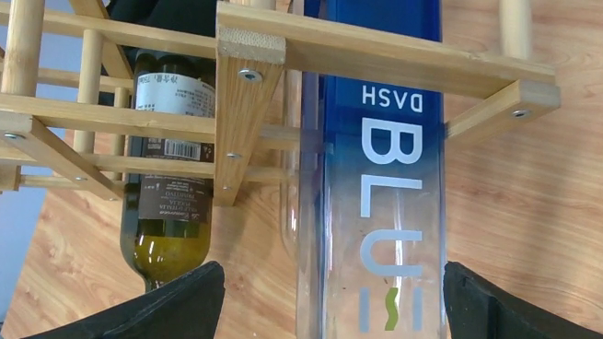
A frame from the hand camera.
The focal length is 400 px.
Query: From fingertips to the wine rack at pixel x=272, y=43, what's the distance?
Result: 80 millimetres.
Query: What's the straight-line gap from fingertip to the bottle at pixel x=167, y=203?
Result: 228 millimetres.
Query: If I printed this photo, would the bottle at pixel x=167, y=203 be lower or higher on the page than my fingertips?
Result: Higher.
